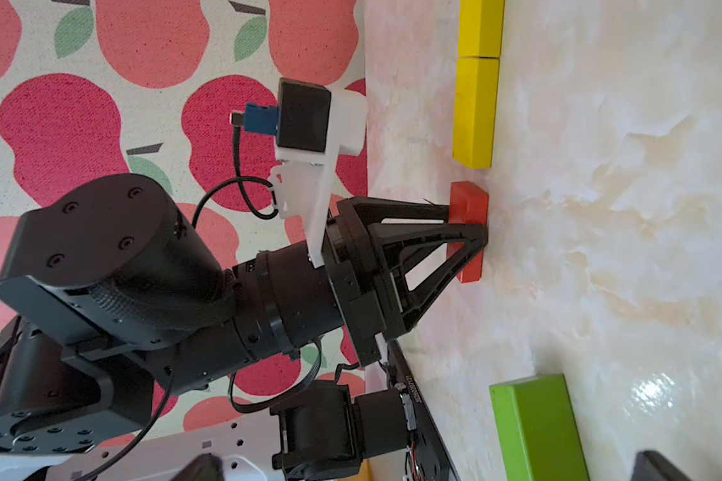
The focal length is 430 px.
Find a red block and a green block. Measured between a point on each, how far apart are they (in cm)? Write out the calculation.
Red block: at (467, 197), depth ~ 27.2 cm
Green block: at (535, 419), depth ~ 20.3 cm
Difference across the image ~ 10.8 cm
Depth difference = 27.2 - 20.3 = 6.9 cm
Total distance = sqrt(difference across the image**2 + depth difference**2) = sqrt(10.8**2 + 6.9**2) = 12.8 cm
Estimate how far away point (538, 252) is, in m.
0.23
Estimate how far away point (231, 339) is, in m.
0.24
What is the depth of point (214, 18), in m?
0.59
